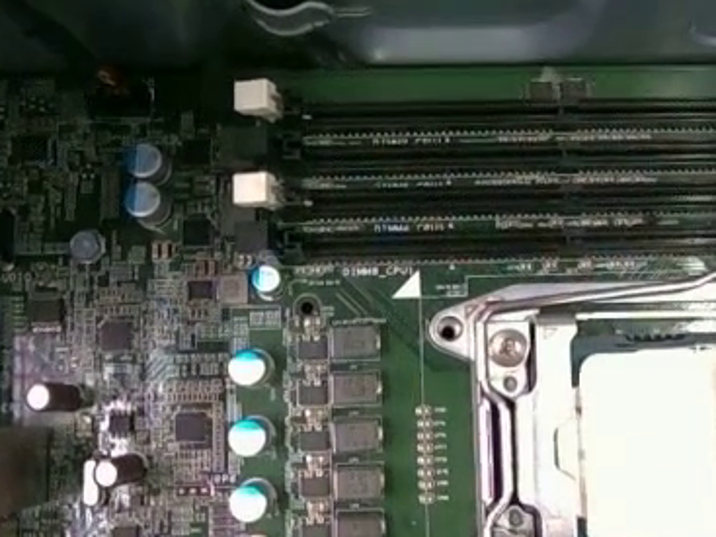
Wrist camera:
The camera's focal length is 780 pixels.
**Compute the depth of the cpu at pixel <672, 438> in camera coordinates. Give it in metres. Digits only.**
0.162

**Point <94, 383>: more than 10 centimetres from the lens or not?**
yes

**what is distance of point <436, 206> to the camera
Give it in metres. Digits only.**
0.180

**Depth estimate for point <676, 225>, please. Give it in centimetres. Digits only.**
17.7

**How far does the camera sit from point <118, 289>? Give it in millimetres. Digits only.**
184

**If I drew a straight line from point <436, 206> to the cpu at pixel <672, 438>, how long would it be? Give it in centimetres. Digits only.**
7.5

